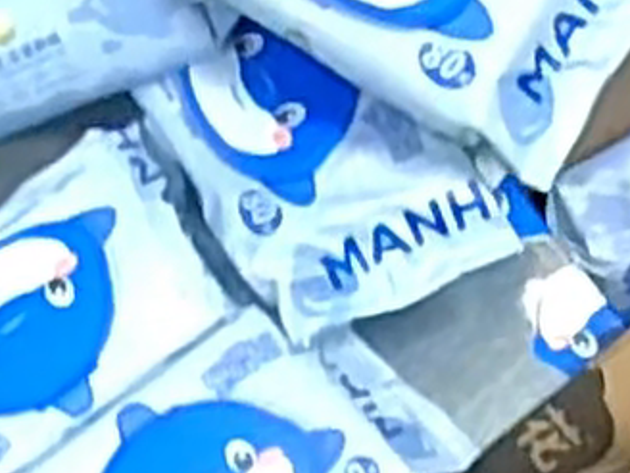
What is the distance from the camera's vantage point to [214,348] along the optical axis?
60.3cm

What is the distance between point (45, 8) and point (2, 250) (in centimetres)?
10.6

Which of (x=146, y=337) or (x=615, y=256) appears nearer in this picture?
(x=146, y=337)

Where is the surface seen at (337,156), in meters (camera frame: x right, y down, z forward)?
(0.009, -0.034, 0.615)

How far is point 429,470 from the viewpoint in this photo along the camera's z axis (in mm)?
601

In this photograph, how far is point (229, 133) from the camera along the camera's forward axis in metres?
0.621

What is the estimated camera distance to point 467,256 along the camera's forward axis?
0.613m

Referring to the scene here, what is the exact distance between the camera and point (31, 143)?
748mm

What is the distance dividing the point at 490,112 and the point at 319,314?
0.112 metres

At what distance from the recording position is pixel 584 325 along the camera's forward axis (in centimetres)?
68.0

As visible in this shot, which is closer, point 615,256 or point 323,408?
point 323,408

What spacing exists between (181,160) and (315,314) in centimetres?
9.7

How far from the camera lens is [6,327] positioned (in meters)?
0.593

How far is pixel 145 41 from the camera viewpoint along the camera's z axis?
2.079 ft

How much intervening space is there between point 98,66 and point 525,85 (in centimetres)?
19.0

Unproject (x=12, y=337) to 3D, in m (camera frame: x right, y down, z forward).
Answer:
(-0.128, 0.043, 0.592)

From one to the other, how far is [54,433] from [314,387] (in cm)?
11.1

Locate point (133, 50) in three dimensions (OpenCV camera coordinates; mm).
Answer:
(-81, -82, 635)

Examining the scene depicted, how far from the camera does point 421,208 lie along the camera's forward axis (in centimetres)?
60.9

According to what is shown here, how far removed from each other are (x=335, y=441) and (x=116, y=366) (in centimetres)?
9.9
